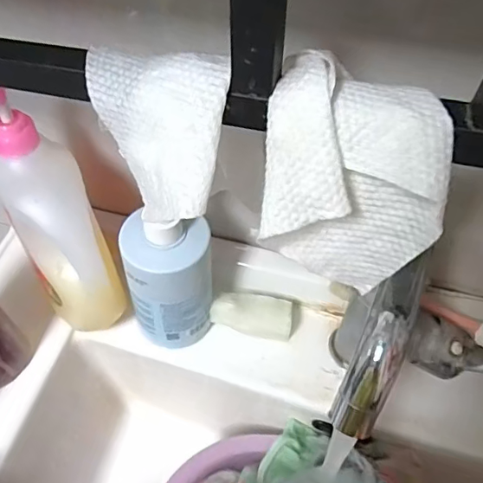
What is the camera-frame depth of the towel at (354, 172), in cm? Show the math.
Opposite edges: (327, 50), (328, 280)
Physical size across the line of sight ≈ 10.7 cm
Size in the image = √((328 − 327)² + (280 − 50)²) = 230 px
Focal length ≈ 500 px
Distance from the camera = focal length × physical size / size in the image = 500 × 10.7 / 230 = 23.3 cm
